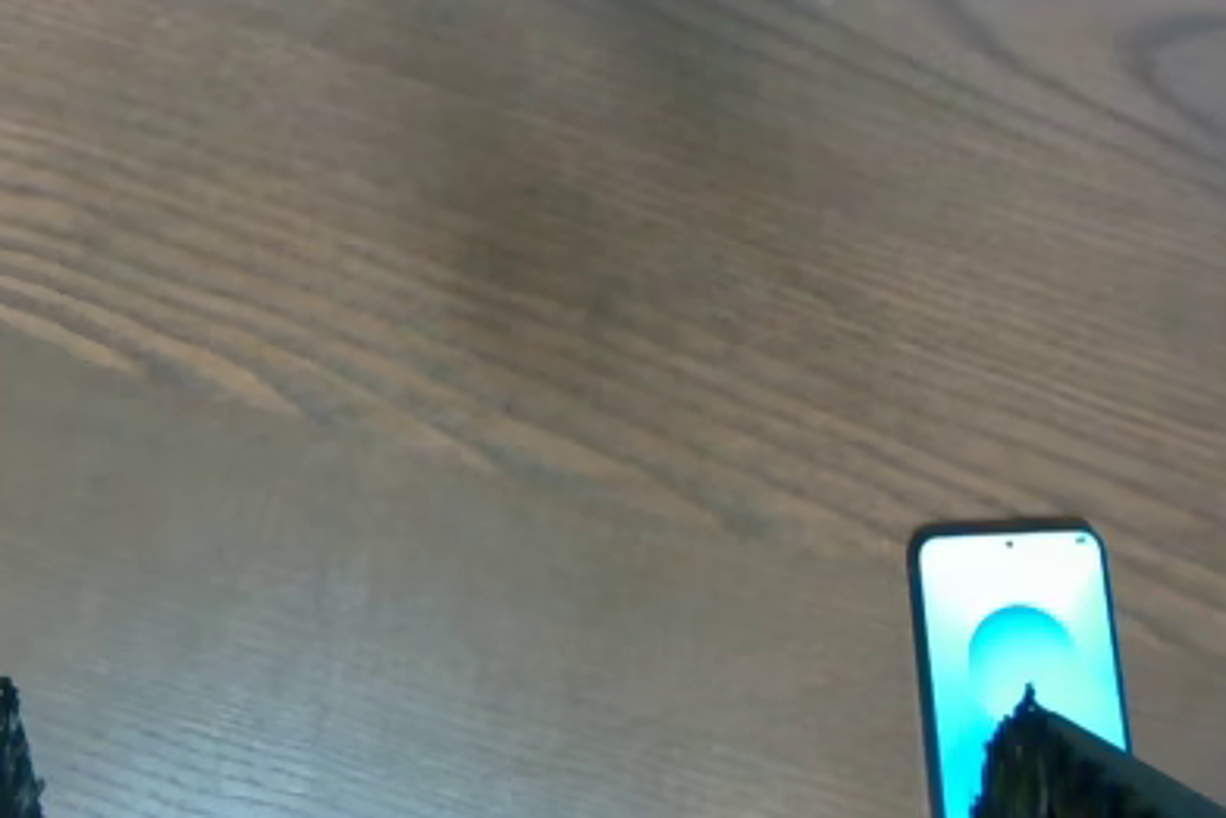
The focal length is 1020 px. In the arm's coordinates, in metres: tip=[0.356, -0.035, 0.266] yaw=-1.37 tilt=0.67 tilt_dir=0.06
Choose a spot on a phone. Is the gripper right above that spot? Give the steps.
Phone: pixel (1008, 578)
Spot straight below the gripper: (425, 659)
Gap right in the image ~ 0.215 m
Gap up in the image ~ 0.031 m
Image right, in the arm's axes = (cos(yaw), sin(yaw)) = (cos(-1.37), sin(-1.37)) = (0.199, -0.980)
Image up, in the arm's axes = (-sin(yaw), cos(yaw)) = (0.980, 0.199)
Move = gap right * image right + gap up * image up = 0.215 * (0.199, -0.980) + 0.031 * (0.980, 0.199) = (0.073, -0.205) m
New position = tip + move = (0.356, -0.035) + (0.073, -0.205) = (0.429, -0.240) m
Length of the move = sqrt(0.073**2 + (-0.205)**2) = 0.218 m
Lined up (within 0.02 m)? 0.218 >= 0.02, so no
